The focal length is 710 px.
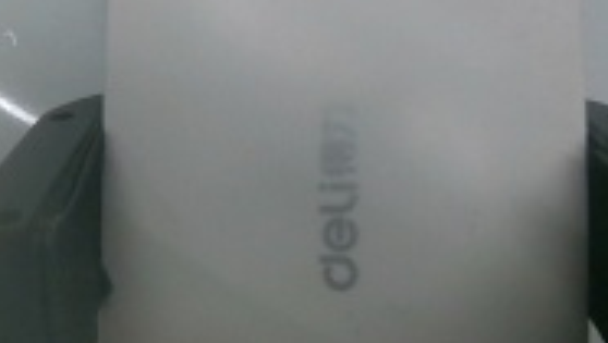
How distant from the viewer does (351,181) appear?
0.085 meters

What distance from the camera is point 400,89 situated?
85 mm

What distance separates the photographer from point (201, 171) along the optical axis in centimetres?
8.6

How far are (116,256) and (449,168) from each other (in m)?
0.042

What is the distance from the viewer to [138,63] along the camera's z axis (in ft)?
0.283

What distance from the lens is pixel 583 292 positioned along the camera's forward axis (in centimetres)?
8.9

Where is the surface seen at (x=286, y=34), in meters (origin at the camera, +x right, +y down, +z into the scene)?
(-0.002, -0.017, 0.085)

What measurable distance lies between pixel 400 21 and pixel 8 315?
5.4 centimetres

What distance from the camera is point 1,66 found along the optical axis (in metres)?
0.129

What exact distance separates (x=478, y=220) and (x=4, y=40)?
93 millimetres

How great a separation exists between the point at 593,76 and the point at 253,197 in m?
0.067

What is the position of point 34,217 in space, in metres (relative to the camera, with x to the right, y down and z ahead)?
(-0.026, 0.004, 0.069)

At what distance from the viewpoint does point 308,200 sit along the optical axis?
8.5cm

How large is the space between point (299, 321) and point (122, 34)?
4.1 cm

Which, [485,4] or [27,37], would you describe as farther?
[27,37]

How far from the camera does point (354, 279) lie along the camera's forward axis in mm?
85

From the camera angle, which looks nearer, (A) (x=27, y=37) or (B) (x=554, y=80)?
(B) (x=554, y=80)

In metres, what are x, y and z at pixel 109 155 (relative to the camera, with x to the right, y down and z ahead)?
(-0.024, -0.002, 0.087)

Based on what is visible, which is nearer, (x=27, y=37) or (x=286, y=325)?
(x=286, y=325)

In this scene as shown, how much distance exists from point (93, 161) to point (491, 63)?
4.9cm

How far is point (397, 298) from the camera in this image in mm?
86
